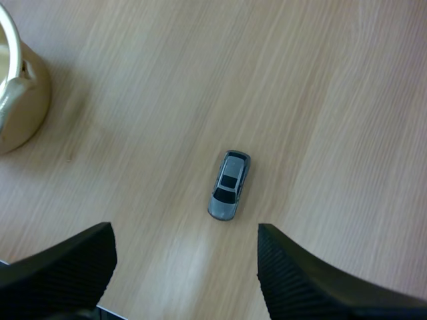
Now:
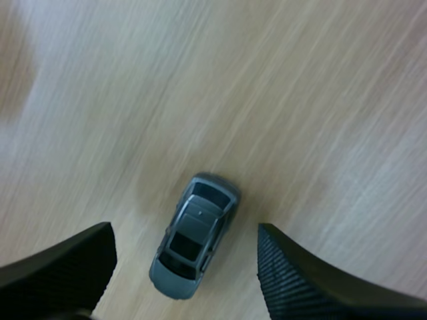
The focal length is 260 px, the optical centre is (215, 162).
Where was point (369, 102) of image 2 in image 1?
[299, 111]
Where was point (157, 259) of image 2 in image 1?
[212, 196]
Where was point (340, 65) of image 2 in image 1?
[283, 98]
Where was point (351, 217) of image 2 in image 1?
[305, 164]
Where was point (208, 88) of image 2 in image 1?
[227, 113]
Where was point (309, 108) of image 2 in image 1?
[274, 117]
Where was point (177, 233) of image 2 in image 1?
[223, 175]
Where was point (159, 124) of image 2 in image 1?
[204, 132]
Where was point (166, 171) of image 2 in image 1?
[209, 155]
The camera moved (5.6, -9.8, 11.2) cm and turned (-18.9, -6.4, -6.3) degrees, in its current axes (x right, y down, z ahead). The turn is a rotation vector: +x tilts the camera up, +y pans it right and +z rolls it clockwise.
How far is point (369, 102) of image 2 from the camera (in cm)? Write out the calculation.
Match in image 1: (299, 111)
Lens distortion: small
Corrected for the turn = (299, 111) rotated by (18.9, 6.4, 6.3) degrees = (358, 21)
Disparity in y = 21 − 102 = -81 px
Pixels from centre = 21 − 162 = -141 px
Depth = (focal length × move down − pixels from centre × move ahead) / disparity = (260 × (-9.8) − (-141) × 11.2) / (-81) = (-2548 − (-1579.2)) / (-81) = -968.8 / (-81) = 12.0 cm
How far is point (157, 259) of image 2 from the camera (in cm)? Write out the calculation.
Match in image 1: (212, 196)
Lens distortion: small
Corrected for the turn = (212, 196) rotated by (18.9, 6.4, 6.3) degrees = (243, 110)
Disparity in y = 110 − 259 = -149 px
Pixels from centre = 110 − 162 = -52 px
Depth = (focal length × move down − pixels from centre × move ahead) / disparity = (260 × (-9.8) − (-52) × 11.2) / (-149) = (-2548 − (-582.4)) / (-149) = -1965.6 / (-149) = 13.2 cm
